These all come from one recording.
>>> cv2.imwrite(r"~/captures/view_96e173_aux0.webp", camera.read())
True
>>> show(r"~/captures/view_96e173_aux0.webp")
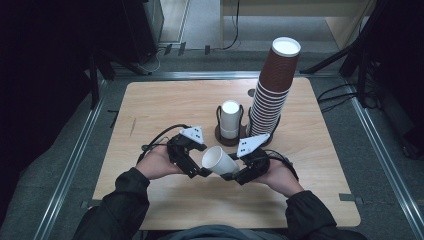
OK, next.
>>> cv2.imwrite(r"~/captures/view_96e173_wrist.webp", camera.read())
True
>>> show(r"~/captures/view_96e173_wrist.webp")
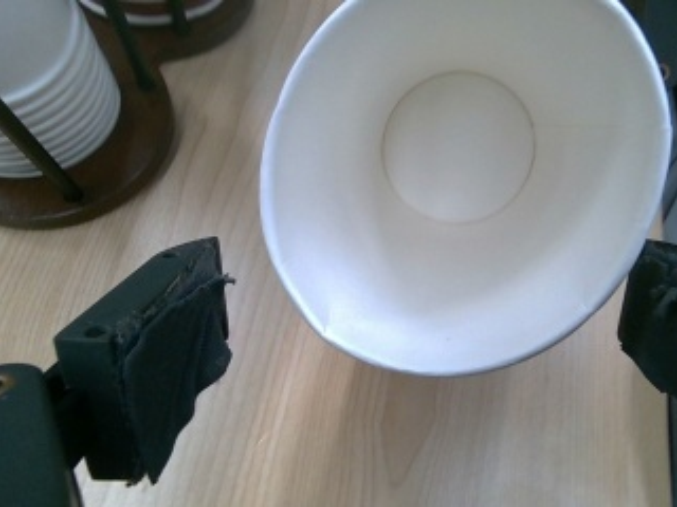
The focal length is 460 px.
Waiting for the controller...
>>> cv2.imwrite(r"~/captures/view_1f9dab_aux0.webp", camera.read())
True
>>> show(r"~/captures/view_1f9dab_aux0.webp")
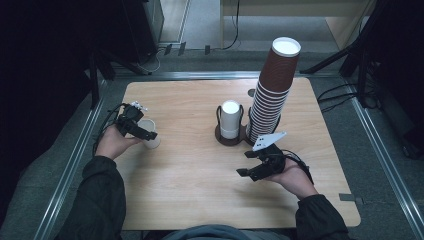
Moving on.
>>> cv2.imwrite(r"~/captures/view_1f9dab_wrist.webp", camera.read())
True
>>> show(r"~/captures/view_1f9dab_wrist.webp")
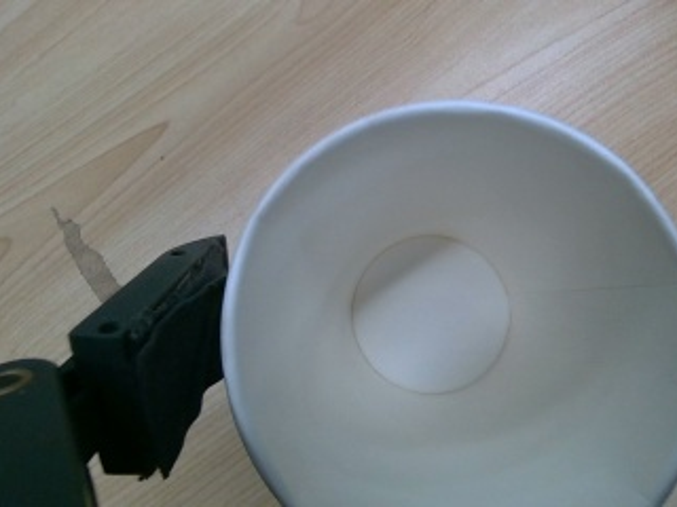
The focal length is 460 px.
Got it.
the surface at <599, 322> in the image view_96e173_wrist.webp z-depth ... 220 mm
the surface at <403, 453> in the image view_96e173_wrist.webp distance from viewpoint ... 191 mm
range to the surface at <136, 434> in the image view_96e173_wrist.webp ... 67 mm
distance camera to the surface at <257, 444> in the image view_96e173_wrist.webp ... 188 mm
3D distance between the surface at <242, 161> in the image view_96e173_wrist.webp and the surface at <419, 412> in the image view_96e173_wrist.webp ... 146 mm
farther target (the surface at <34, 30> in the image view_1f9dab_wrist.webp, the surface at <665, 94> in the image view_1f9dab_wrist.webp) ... The surface at <34, 30> in the image view_1f9dab_wrist.webp
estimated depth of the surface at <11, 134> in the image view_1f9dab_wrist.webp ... 185 mm
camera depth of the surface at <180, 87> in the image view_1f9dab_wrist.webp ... 180 mm
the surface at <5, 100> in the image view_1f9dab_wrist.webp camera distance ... 187 mm
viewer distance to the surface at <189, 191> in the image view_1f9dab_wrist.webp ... 174 mm
